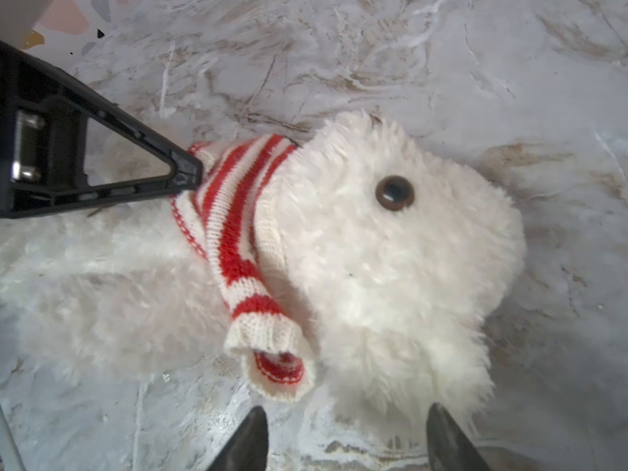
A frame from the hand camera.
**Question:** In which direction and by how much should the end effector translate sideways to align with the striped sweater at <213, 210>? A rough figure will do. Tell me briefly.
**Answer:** From here, 61 millimeters left.

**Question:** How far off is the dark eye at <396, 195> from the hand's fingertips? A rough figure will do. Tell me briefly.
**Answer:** roughly 79 millimeters

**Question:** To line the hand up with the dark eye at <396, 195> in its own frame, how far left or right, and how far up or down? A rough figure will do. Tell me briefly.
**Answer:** Shift 22 millimeters right and 46 millimeters up.

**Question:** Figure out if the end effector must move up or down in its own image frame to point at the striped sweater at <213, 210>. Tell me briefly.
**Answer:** Should be up.

